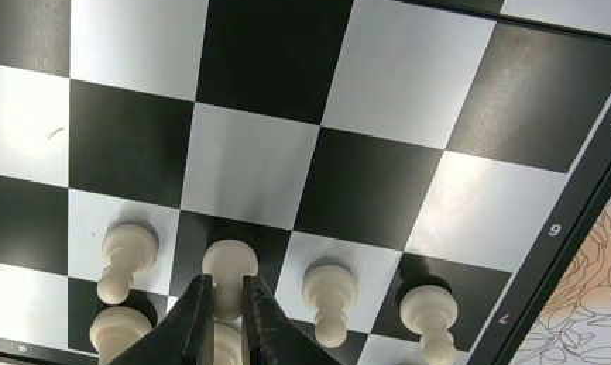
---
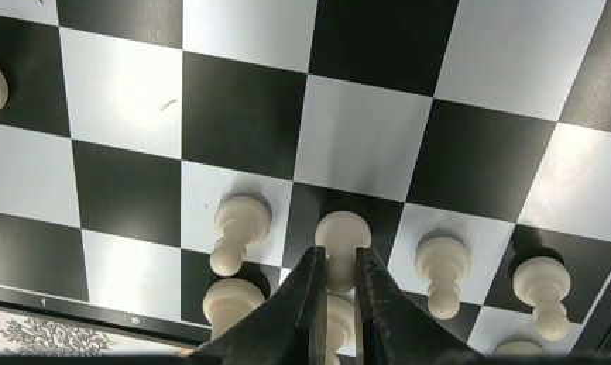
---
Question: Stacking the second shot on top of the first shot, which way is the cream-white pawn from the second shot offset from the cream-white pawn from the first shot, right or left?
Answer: right

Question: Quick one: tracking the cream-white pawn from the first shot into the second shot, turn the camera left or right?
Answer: right

